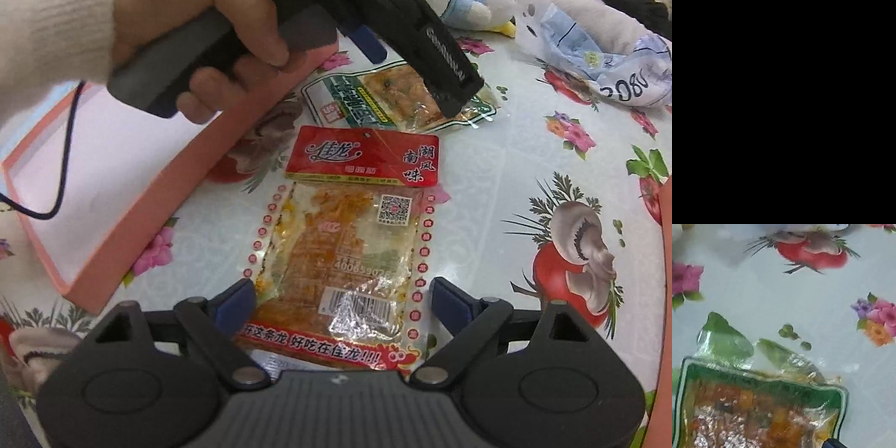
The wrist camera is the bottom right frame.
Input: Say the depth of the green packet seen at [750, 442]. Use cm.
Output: 15.3 cm.
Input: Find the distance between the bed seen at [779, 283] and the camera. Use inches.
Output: 9.6 in.
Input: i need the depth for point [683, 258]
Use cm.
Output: 25.3 cm.
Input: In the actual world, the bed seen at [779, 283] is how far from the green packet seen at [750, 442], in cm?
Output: 13.4 cm.
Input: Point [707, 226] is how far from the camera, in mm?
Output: 288 mm.
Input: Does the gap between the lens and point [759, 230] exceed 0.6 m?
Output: No.
